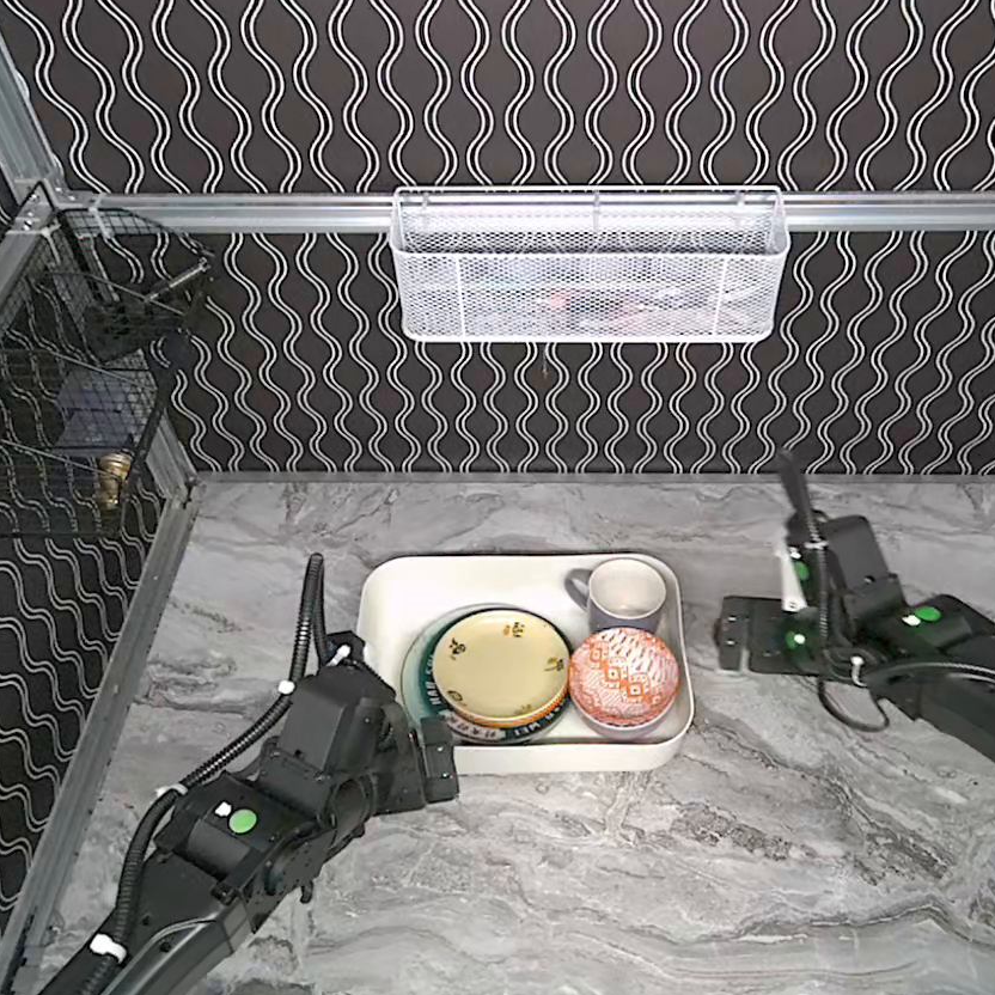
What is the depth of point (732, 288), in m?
0.963
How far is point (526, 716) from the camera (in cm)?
94.5
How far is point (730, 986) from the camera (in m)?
0.825
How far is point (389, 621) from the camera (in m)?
1.062
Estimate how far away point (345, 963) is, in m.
0.836
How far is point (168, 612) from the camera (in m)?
1.087
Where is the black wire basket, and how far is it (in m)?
(44, 423), 0.956 m
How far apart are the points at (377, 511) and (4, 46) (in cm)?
61.1
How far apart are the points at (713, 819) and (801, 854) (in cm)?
9.3
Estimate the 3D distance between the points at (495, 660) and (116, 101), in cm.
68.5
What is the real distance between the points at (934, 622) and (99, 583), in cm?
93.7
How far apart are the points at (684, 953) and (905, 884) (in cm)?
23.4
